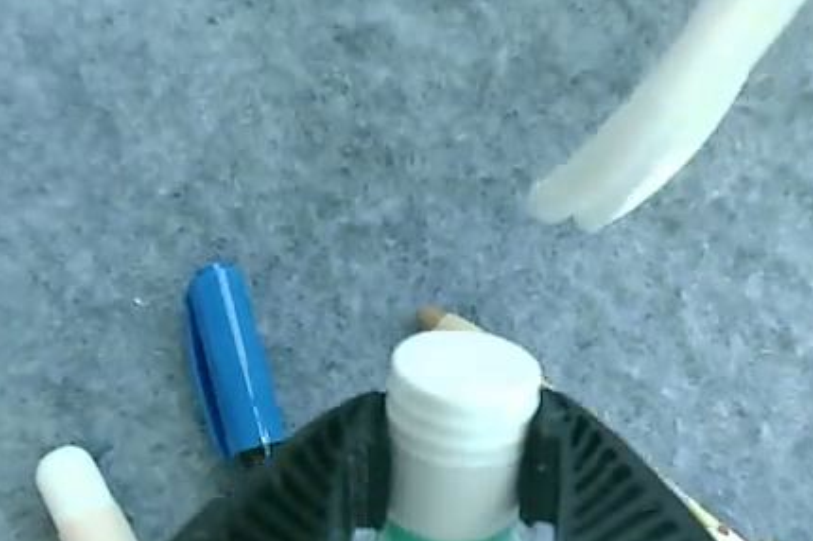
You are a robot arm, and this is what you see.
Please tell me whether the blue pen seen at column 233, row 358 or the white-capped stick is farther from the camera.
(1) the white-capped stick (2) the blue pen
(2) the blue pen
Compute the real length of the blue pen seen at column 233, row 358.
(1) 0.16 m (2) 0.02 m (3) 0.08 m (4) 0.04 m
(4) 0.04 m
distance camera the white pen seen at column 86, row 521
(1) 0.32 m (2) 0.17 m
(2) 0.17 m
